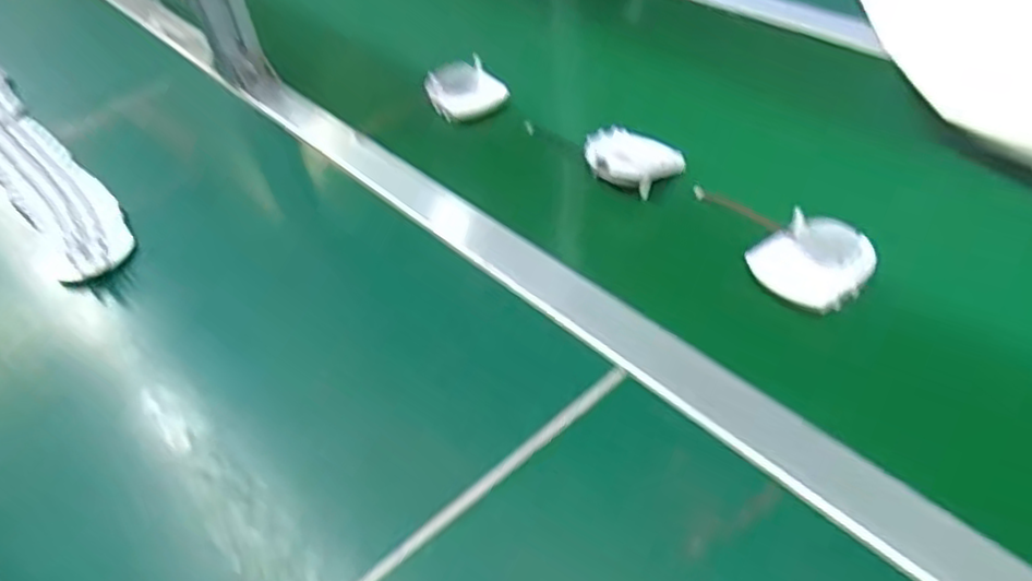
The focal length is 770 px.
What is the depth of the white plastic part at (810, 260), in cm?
51.4
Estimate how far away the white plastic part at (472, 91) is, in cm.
72.8
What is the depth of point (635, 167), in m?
0.602
